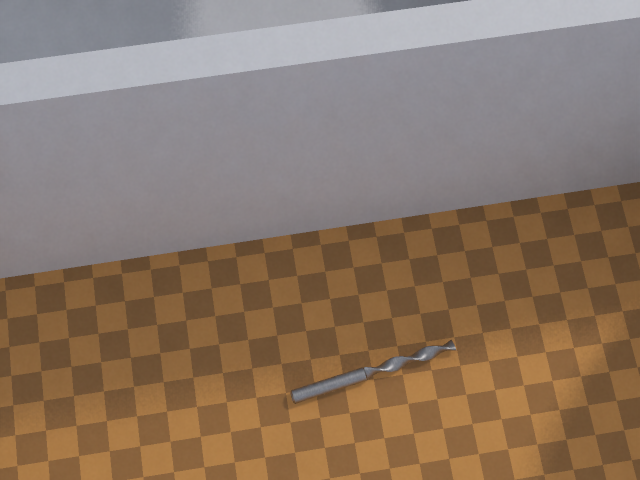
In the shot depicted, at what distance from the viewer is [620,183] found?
0.356 meters

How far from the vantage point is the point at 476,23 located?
0.784ft

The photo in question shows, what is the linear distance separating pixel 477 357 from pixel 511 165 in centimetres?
6.5

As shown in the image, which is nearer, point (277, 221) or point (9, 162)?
point (9, 162)

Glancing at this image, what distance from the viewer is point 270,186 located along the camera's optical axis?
30.3cm

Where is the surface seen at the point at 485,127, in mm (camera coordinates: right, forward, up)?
(47, 288, 32)

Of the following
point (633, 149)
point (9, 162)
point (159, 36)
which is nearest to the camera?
point (9, 162)

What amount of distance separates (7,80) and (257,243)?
0.131m

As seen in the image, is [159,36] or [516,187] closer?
[516,187]

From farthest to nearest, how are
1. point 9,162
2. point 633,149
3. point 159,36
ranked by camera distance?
point 159,36 → point 633,149 → point 9,162

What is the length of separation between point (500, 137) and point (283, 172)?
2.53 inches

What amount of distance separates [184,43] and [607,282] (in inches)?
7.09

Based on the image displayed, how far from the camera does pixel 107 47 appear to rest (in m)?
0.365

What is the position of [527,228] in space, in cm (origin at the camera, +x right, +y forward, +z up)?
(7.2, 35.1, 0.4)

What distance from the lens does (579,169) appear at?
1.099 ft

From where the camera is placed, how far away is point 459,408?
1.084ft

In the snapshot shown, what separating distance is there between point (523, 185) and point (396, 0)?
8.8cm

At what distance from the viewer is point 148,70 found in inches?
9.16

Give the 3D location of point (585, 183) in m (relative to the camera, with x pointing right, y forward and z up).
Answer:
(0.091, 0.349, 0.019)

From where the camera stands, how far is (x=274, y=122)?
262mm

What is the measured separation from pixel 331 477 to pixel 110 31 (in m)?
0.176

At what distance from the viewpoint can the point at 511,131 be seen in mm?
294
